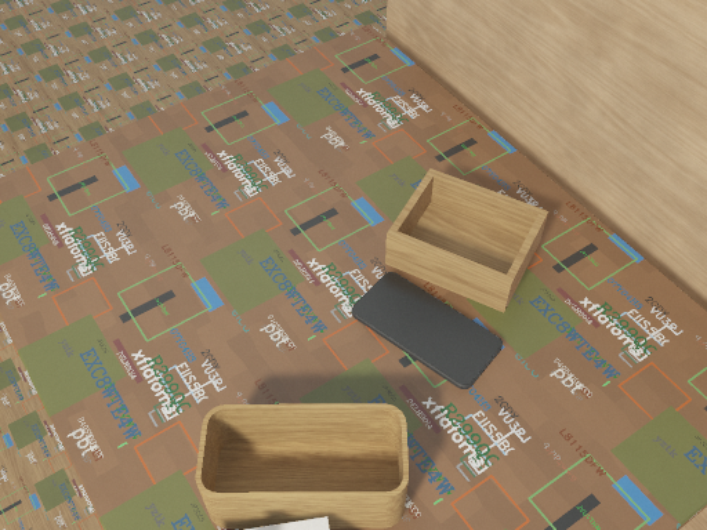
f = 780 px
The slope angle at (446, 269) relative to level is 90 deg.
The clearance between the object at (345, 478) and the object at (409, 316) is 9 centimeters.
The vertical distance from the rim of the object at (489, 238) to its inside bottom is 5 centimeters.
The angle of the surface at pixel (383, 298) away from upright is 90 deg.
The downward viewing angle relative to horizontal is 52 deg.
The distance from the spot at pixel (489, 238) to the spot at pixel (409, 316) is 15 centimeters.
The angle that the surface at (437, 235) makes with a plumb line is 90 deg.
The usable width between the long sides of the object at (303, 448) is 8 centimeters.
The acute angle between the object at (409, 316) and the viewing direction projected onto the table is 50 deg.
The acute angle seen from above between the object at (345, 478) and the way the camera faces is 90 deg.
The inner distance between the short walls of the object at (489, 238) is 13 centimeters.
